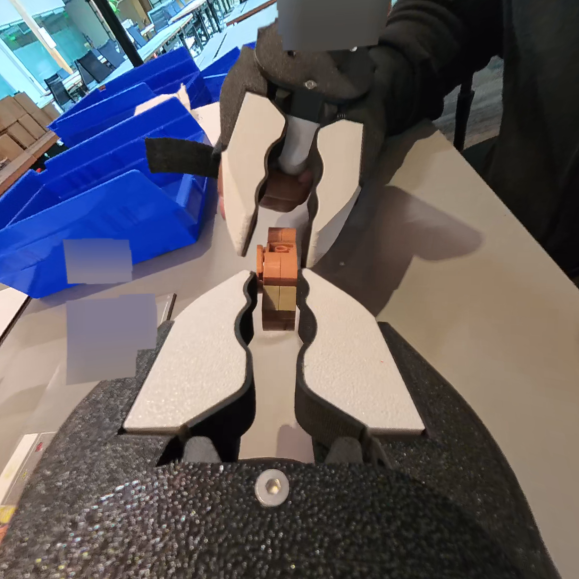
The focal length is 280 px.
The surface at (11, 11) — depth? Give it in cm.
453.7

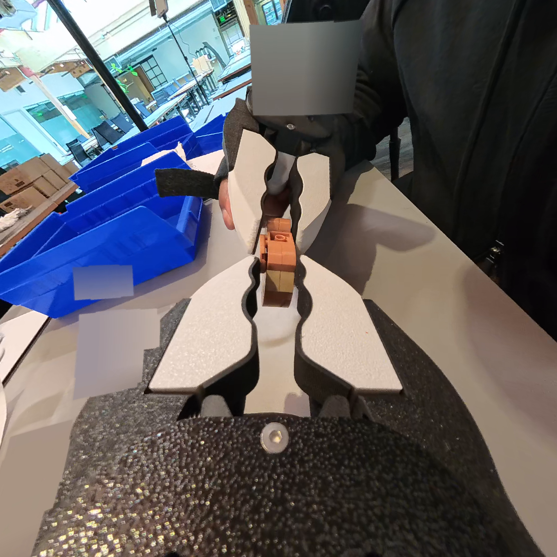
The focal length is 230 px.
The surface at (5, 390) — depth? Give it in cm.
31.0

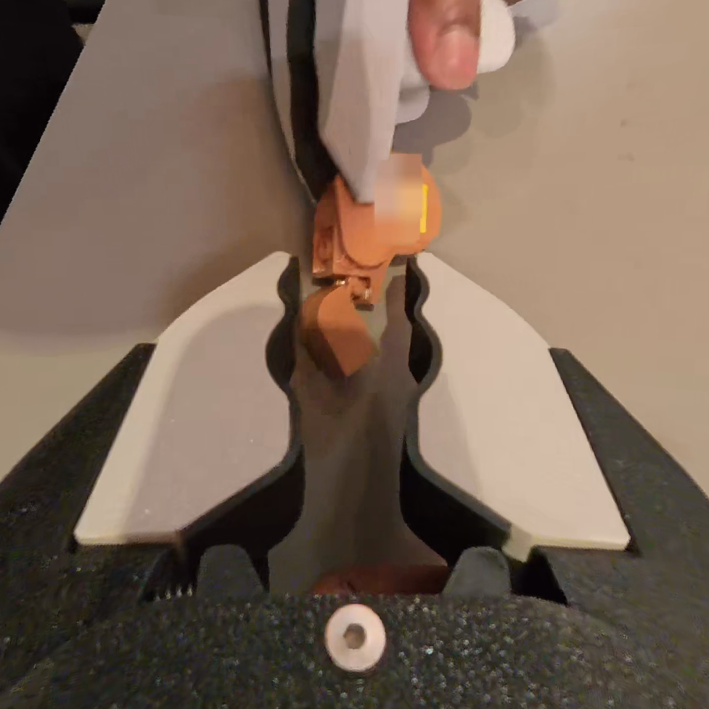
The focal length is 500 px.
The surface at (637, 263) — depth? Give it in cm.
16.9

